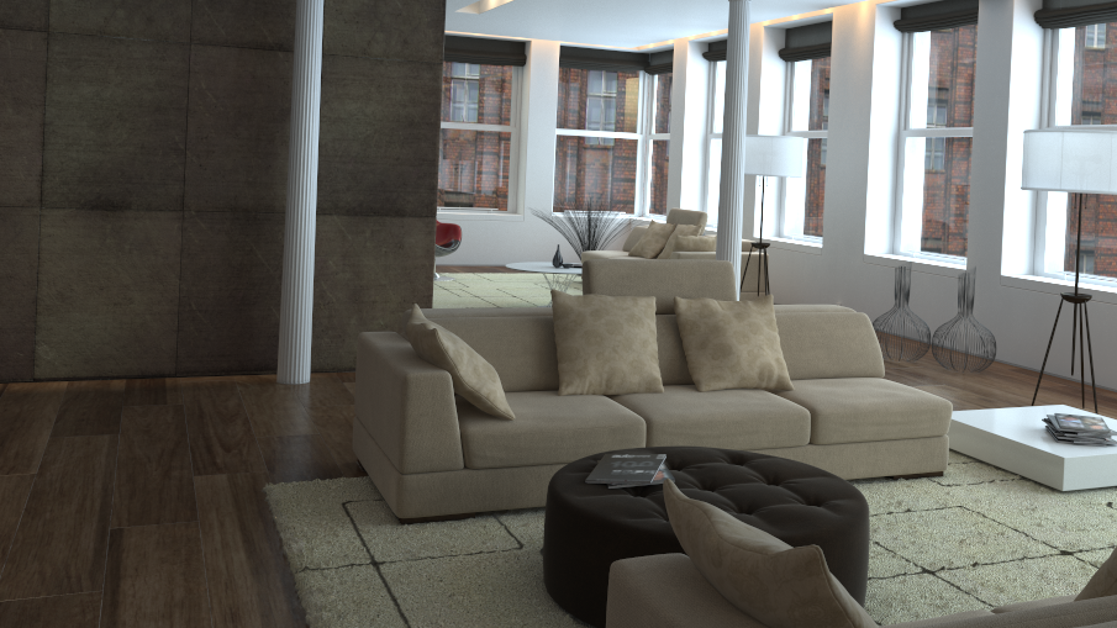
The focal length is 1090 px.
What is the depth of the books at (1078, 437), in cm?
526.6
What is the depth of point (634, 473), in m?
3.65
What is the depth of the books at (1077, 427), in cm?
527.0
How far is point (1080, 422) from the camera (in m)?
5.26
